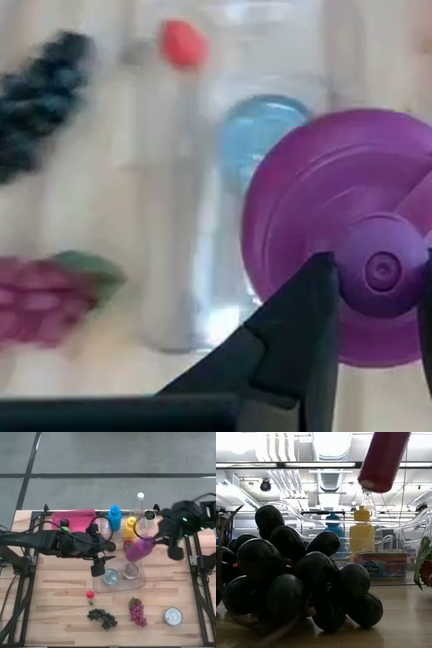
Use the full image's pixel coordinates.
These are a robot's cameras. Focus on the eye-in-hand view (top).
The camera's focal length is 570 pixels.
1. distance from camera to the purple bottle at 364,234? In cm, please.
I'd say 10.2 cm.
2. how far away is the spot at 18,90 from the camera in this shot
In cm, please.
About 48.2 cm.
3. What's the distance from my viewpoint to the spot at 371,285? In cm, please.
It's 10.2 cm away.
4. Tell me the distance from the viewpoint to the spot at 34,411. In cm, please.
The camera is 3.8 cm from the spot at 34,411.
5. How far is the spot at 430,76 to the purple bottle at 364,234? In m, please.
Somewhere around 0.446 m.
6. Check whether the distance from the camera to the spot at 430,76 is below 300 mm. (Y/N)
N
